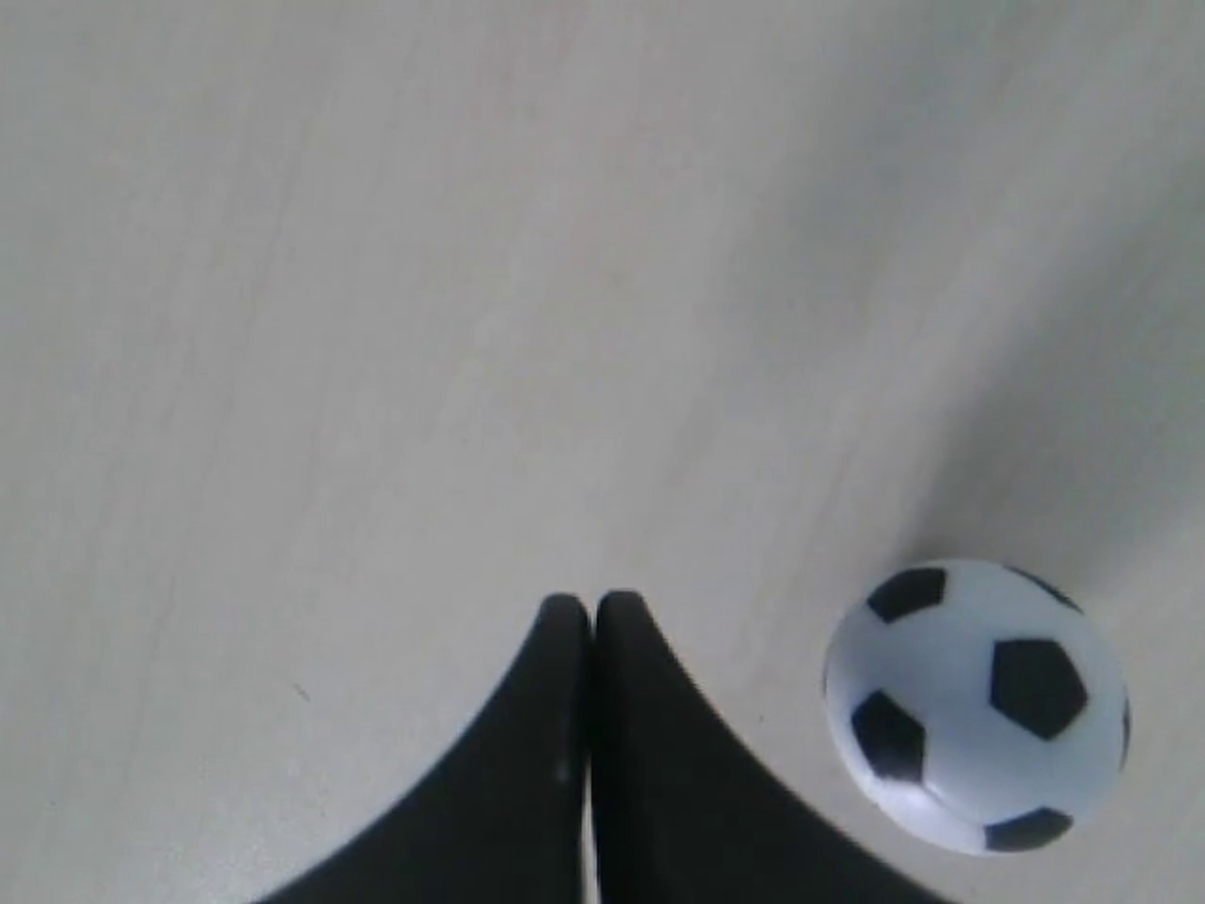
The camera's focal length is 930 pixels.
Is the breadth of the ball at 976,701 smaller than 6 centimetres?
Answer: Yes
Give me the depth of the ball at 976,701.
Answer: 10.3 centimetres
